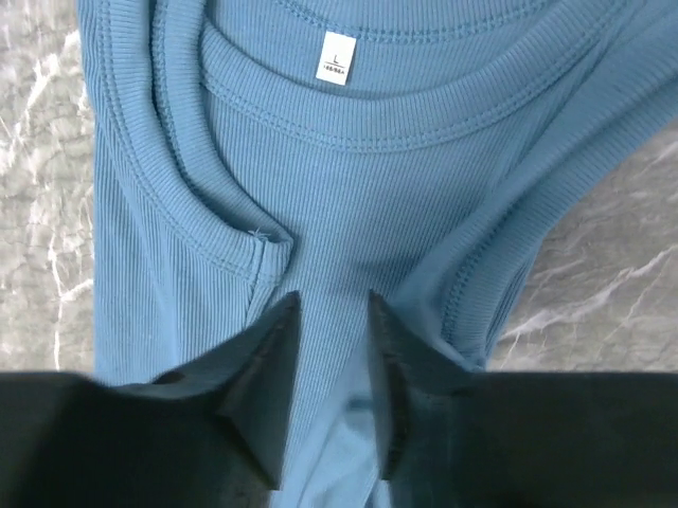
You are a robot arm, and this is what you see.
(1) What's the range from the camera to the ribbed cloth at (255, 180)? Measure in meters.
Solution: The camera is separated from the ribbed cloth at (255, 180) by 0.171 m.
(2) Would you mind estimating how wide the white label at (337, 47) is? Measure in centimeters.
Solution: To grasp the white label at (337, 47), the gripper must open about 1.1 cm.
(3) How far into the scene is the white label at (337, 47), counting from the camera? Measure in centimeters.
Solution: The white label at (337, 47) appears at a camera distance of 14.9 cm.
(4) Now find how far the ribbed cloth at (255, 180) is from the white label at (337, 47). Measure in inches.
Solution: The distance separating the white label at (337, 47) and the ribbed cloth at (255, 180) is roughly 2.4 in.
